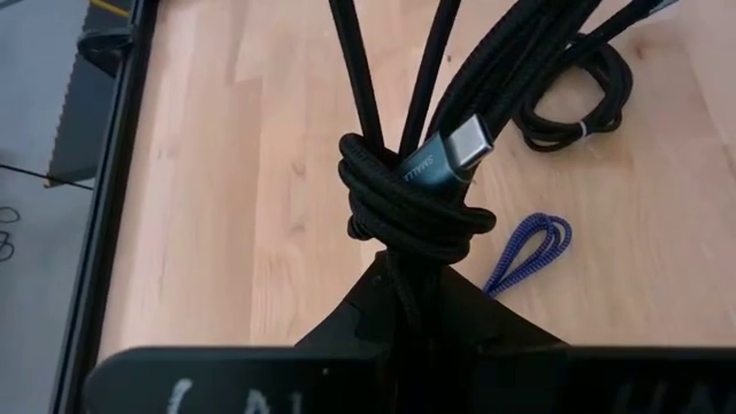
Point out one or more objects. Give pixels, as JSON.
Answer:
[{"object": "coiled black USB-C cable", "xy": [409, 213]}]

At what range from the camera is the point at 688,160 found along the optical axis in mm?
226

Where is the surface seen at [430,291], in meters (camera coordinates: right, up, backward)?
(0.013, -0.018, -0.084)

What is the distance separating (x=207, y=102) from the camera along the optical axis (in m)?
0.376

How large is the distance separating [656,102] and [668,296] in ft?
0.408

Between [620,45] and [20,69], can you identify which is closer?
[620,45]

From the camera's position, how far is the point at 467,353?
0.062 metres

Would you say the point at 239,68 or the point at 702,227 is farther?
the point at 239,68

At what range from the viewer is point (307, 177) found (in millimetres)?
313

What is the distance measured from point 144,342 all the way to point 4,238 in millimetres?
2203

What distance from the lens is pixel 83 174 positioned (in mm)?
1730

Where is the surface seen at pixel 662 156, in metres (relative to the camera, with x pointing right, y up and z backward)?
(0.183, 0.033, -0.231)

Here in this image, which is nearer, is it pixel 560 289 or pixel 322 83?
pixel 560 289

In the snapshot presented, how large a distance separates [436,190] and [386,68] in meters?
0.258

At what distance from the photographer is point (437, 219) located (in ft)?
0.284

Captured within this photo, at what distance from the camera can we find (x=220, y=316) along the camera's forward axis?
0.989 ft

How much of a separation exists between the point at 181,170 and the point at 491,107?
0.349m

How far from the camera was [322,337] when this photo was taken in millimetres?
61
